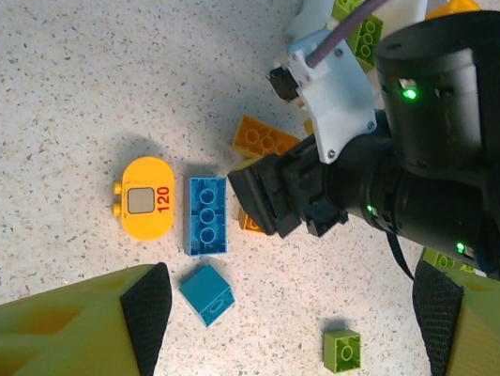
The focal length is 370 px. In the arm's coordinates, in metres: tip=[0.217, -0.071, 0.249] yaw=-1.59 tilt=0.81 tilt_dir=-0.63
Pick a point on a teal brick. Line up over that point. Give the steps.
Teal brick: at (208, 294)
Going straight down, the gripper lands at: (149, 235)
Offset right in the image ≈ 0.048 m
Offset up in the image ≈ -0.047 m
Image right, in the arm's axes = (cos(yaw), sin(yaw)) = (cos(-1.59), sin(-1.59)) = (-0.019, -1.000)
Image up, in the arm's axes = (-sin(yaw), cos(yaw)) = (1.000, -0.019)
Move = offset right * image right + offset up * image up = 0.048 * (-0.019, -1.000) + (-0.047) * (1.000, -0.019) = (-0.048, -0.047) m
New position = tip + move = (0.217, -0.071) + (-0.048, -0.047) = (0.169, -0.118) m
Length of the move = sqrt((-0.048)^2 + (-0.047)^2) = 0.067 m
Lined up before the move (within 0.02 m)? 0.067 >= 0.02, so no
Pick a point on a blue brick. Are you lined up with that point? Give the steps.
Blue brick: at (206, 215)
Going straight down, the gripper lands at: (149, 235)
Offset right in the image ≈ 0.047 m
Offset up in the image ≈ 0.015 m
Image right, in the arm's axes = (cos(yaw), sin(yaw)) = (cos(-1.59), sin(-1.59)) = (-0.019, -1.000)
Image up, in the arm's axes = (-sin(yaw), cos(yaw)) = (1.000, -0.019)
Move = offset right * image right + offset up * image up = 0.047 * (-0.019, -1.000) + 0.015 * (1.000, -0.019) = (0.014, -0.047) m
New position = tip + move = (0.217, -0.071) + (0.014, -0.047) = (0.231, -0.118) m
Length of the move = sqrt(0.014^2 + (-0.047)^2) = 0.049 m
Lined up (within 0.02 m)? 0.049 >= 0.02, so no
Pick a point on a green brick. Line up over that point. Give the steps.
Green brick: at (341, 349)
Going straight down, the gripper lands at: (149, 235)
Offset right in the image ≈ 0.183 m
Offset up in the image ≈ -0.112 m
Image right, in the arm's axes = (cos(yaw), sin(yaw)) = (cos(-1.59), sin(-1.59)) = (-0.019, -1.000)
Image up, in the arm's axes = (-sin(yaw), cos(yaw)) = (1.000, -0.019)
Move = offset right * image right + offset up * image up = 0.183 * (-0.019, -1.000) + (-0.112) * (1.000, -0.019) = (-0.115, -0.181) m
New position = tip + move = (0.217, -0.071) + (-0.115, -0.181) = (0.102, -0.252) m
Length of the move = sqrt((-0.115)^2 + (-0.181)^2) = 0.214 m
Lined up before the move (within 0.02 m)? 0.214 >= 0.02, so no
